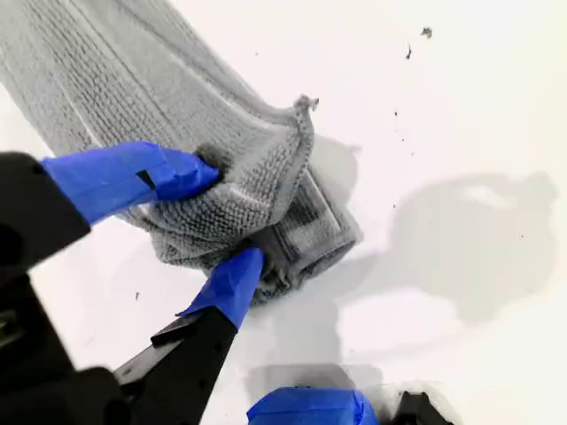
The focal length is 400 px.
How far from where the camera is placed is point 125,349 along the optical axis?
234mm

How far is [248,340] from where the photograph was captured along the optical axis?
0.198 m

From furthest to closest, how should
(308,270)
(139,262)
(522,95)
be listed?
(139,262), (308,270), (522,95)

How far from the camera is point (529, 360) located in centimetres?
14.8

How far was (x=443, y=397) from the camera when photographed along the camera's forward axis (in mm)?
165

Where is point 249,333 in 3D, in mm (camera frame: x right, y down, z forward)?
(-18, 60, 197)

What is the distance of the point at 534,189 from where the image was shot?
0.134 meters

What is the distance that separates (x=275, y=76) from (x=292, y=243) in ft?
0.224

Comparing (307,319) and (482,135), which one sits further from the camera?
(307,319)

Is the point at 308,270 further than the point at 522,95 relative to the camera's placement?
Yes

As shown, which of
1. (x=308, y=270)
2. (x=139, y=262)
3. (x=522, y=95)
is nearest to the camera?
(x=522, y=95)

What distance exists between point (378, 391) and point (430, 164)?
102mm

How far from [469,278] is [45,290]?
248 mm

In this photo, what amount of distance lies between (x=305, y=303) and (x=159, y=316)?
0.282 feet

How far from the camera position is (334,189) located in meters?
0.164

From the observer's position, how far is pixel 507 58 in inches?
5.04

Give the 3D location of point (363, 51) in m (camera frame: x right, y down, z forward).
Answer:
(0.028, -0.058, 0.146)

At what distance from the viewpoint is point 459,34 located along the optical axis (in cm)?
13.2

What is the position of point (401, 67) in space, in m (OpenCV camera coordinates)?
(0.041, -0.051, 0.142)

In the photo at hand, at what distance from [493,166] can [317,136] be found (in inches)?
2.54

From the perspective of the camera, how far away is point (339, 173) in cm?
16.1

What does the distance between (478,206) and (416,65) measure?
0.054 meters
